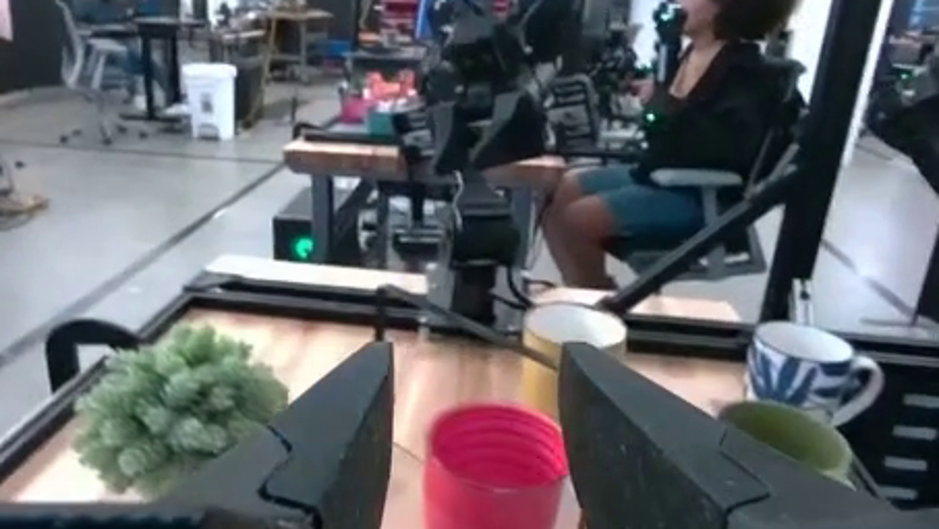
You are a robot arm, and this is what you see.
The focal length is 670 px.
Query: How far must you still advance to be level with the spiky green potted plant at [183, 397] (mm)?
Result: 308
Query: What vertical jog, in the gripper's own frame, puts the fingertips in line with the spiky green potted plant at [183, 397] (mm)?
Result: 196 down
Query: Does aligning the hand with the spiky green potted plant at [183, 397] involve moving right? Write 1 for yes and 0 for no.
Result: 0
